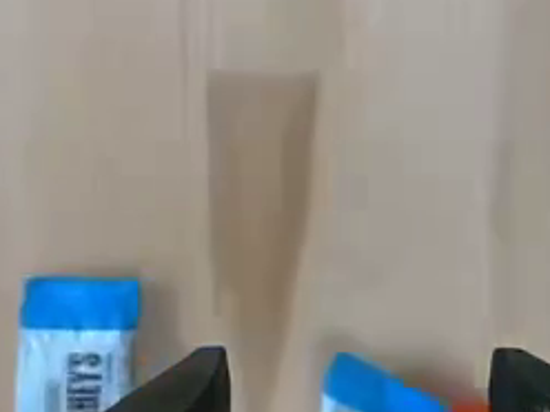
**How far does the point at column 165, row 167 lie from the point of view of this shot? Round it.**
8 inches

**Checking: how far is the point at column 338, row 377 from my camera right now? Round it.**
8 inches

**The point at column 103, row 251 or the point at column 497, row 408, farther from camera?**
The point at column 103, row 251

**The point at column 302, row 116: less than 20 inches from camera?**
Yes

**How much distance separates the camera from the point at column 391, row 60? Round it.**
8 inches

